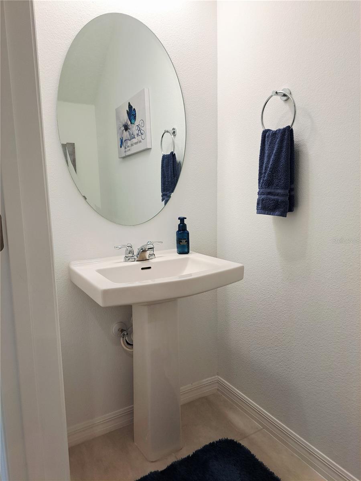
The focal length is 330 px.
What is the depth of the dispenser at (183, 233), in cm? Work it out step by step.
Edges: (182, 216), (182, 254)
Actual size ≈ 18.4 cm
Size in the image = 254 − 216 = 38 px
Distance from the camera = focal length × actual size ÷ size in the image = 330 × 18.4 ÷ 38 = 159.8 cm
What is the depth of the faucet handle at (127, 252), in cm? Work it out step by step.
Edges: (122, 244), (128, 262)
Actual size ≈ 7.8 cm
Size in the image = √((128 − 122)² + (262 − 244)²) = 19 px
Distance from the camera = focal length × actual size ÷ size in the image = 330 × 7.8 ÷ 19 = 135.5 cm
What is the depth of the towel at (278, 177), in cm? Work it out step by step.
Edges: (279, 128), (275, 216)
Actual size ≈ 36.3 cm
Size in the image = √((279 − 275)² + (216 − 128)²) = 88 px
Distance from the camera = focal length × actual size ÷ size in the image = 330 × 36.3 ÷ 88 = 136.1 cm
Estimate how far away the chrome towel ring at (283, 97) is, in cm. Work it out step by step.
Edges: (289, 90), (290, 127)
Actual size ≈ 14.9 cm
Size in the image = √((290 − 289)² + (127 − 90)²) = 37 px
Distance from the camera = focal length × actual size ÷ size in the image = 330 × 14.9 ÷ 37 = 132.9 cm
